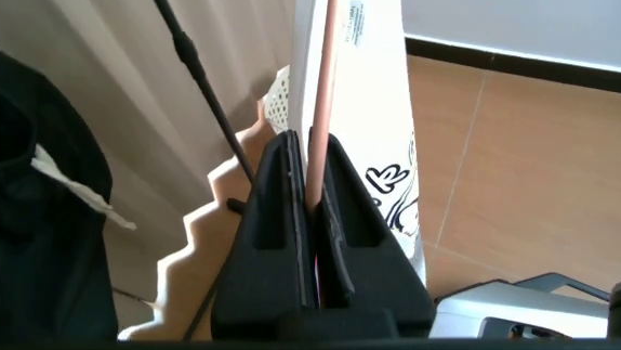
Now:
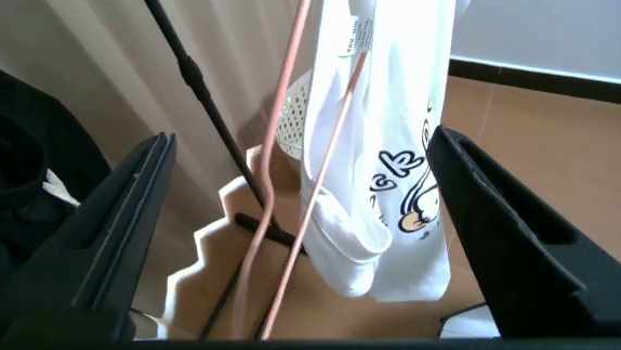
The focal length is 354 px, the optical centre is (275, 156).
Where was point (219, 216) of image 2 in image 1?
[208, 200]
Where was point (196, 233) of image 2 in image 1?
[185, 217]
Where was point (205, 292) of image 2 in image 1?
[197, 276]
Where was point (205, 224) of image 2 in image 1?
[194, 208]
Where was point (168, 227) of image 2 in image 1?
[159, 211]
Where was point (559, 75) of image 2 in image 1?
[551, 62]
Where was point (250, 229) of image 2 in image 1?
[240, 214]
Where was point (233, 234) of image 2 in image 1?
[224, 219]
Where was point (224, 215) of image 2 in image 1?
[214, 199]
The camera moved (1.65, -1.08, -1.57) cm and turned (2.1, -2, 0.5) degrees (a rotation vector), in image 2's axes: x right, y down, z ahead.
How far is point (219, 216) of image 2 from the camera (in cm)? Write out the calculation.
In image 1: (208, 200)
Lens distortion: small
Without the rotation = (208, 200) rotated by (-2.1, 2, -0.5) degrees = (221, 213)
Shift in y = 213 - 216 = -3 px, too small to triangulate
Depth ≈ 133.0 cm
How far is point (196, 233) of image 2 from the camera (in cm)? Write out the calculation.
In image 1: (185, 217)
Lens distortion: small
Without the rotation = (185, 217) rotated by (-2.1, 2, -0.5) degrees = (198, 231)
Shift in x = 198 - 196 = 2 px, too small to triangulate
Depth ≈ 123.3 cm
